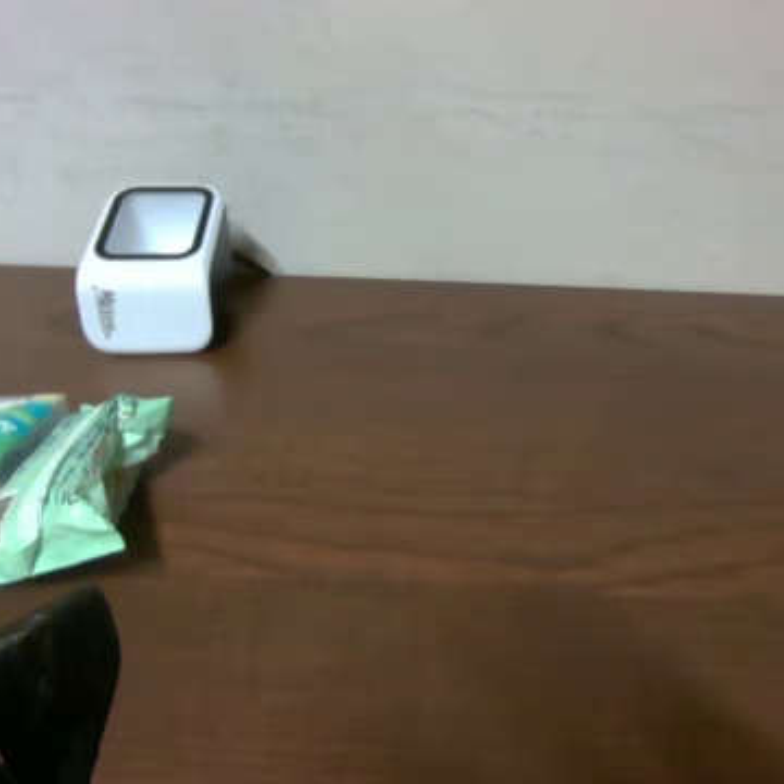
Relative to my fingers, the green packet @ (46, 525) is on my left.
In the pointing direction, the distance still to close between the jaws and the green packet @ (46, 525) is seventeen centimetres.
